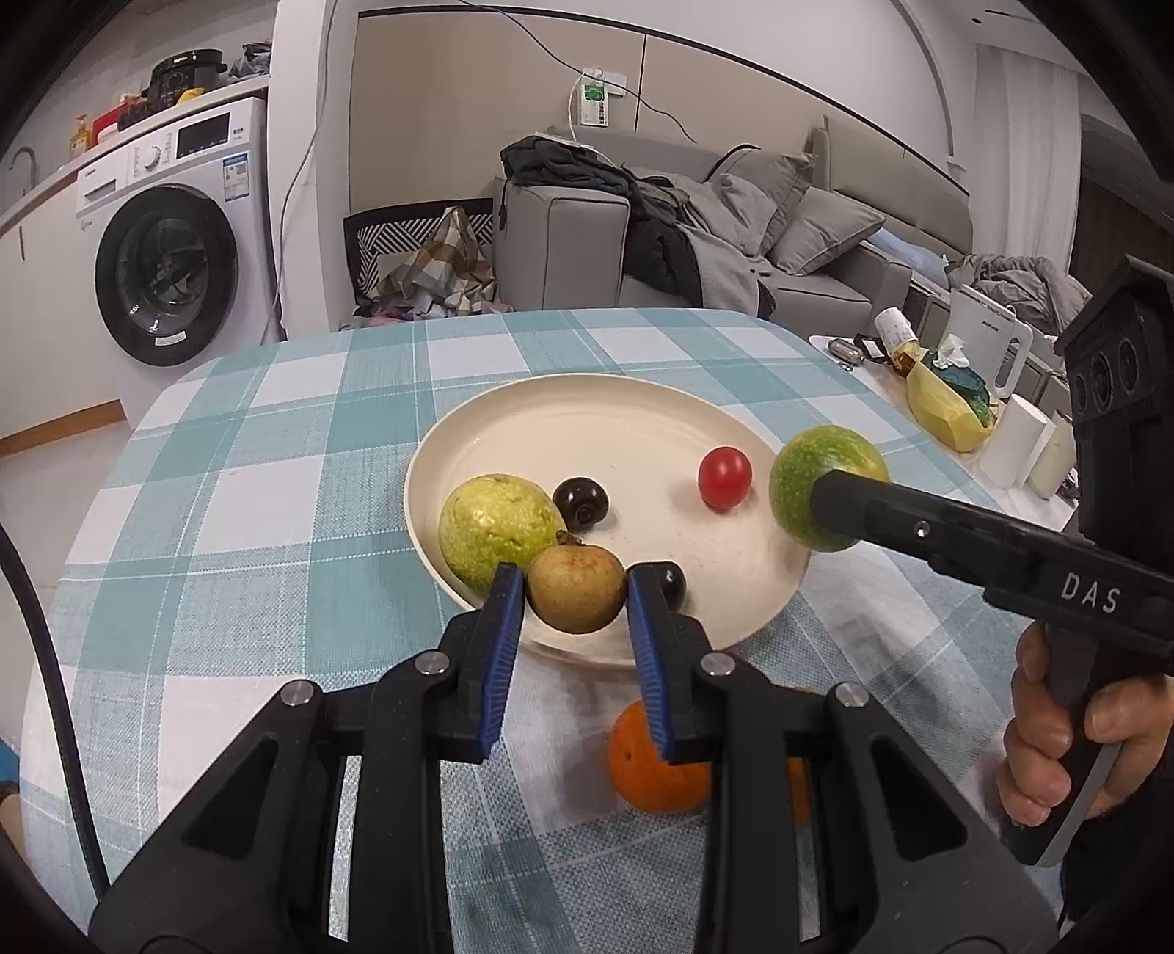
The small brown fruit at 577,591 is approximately 1.1 inches in width.
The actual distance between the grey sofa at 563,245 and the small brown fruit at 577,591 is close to 35.3 inches.
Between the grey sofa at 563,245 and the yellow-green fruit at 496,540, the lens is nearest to the yellow-green fruit.
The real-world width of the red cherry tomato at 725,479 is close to 1.3 inches.
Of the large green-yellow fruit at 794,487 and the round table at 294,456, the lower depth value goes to the large green-yellow fruit.
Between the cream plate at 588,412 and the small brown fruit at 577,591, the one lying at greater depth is the cream plate.
